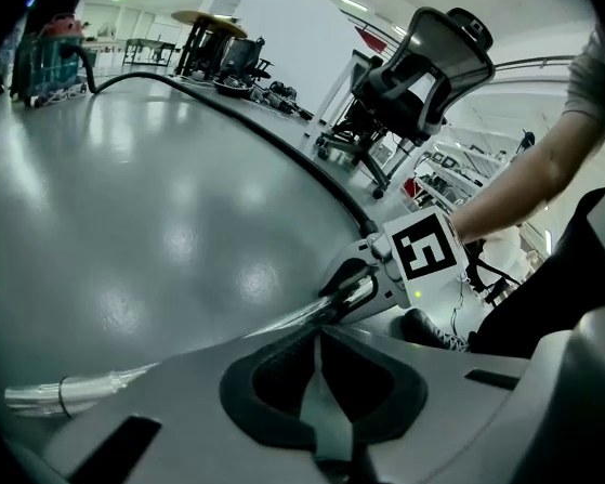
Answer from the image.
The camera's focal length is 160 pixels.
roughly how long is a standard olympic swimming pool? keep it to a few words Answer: about 50 metres
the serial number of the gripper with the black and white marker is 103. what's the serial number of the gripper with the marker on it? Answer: the gripper's serial number is 103.
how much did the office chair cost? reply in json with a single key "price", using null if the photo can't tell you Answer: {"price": null}
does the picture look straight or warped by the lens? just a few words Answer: warped, like a fisheye lens
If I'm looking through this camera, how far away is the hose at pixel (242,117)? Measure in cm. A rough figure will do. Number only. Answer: 66
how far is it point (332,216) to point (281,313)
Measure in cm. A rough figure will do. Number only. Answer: 33
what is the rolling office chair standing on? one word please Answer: floor
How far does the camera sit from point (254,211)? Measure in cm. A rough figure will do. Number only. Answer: 36
